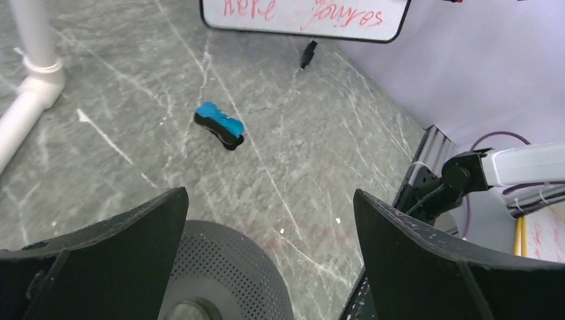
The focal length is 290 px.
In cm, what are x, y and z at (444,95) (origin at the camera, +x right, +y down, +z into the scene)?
(41.2, -16.7, 72.2)

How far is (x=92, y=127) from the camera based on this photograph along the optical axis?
0.36 m

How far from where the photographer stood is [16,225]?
27.8 cm

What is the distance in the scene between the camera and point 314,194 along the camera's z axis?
47.1cm

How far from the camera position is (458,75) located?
68.2 centimetres

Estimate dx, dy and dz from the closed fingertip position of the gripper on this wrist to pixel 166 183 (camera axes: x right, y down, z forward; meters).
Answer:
(-0.140, 0.010, 0.217)

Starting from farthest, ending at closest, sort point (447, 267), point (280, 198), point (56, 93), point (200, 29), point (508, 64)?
point (508, 64) > point (200, 29) > point (280, 198) > point (56, 93) > point (447, 267)

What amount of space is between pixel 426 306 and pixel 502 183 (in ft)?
1.59

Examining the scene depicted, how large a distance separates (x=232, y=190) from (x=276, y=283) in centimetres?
15.1

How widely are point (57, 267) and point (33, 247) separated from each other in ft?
0.07

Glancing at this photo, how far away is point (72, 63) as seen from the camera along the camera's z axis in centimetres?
38.5

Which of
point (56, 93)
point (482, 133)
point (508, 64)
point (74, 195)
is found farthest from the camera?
point (482, 133)

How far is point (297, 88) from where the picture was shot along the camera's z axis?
22.95 inches

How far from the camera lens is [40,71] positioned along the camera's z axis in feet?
1.02

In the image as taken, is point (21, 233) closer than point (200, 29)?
Yes

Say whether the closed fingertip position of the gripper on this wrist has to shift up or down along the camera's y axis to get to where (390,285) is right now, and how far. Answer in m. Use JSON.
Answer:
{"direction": "down", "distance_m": 0.025}

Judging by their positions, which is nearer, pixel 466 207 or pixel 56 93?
pixel 56 93

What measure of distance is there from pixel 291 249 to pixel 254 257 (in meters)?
0.11

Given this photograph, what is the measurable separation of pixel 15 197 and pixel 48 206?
0.097ft

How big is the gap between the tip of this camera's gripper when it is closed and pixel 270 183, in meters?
0.29

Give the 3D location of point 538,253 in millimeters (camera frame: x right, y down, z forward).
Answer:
(610, 218, 676)

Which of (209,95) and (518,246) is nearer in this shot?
(209,95)

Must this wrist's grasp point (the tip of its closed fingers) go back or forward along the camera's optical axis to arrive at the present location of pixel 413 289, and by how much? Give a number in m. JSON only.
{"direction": "back", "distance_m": 0.067}

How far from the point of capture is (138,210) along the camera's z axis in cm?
10.8

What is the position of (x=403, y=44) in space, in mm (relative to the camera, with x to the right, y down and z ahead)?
(302, -291, 708)

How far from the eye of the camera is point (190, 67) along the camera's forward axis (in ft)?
1.57

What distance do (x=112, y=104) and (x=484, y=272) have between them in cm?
43.4
